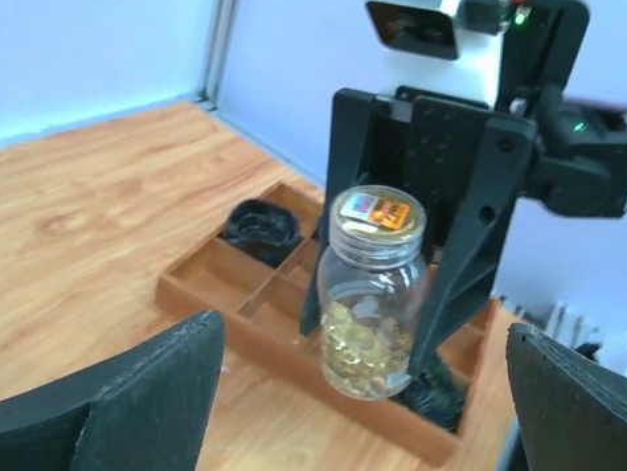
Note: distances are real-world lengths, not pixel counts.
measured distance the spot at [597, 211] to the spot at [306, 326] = 8in
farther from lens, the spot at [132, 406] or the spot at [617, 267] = the spot at [617, 267]
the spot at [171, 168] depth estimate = 30in
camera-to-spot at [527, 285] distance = 32in
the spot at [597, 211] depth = 13in
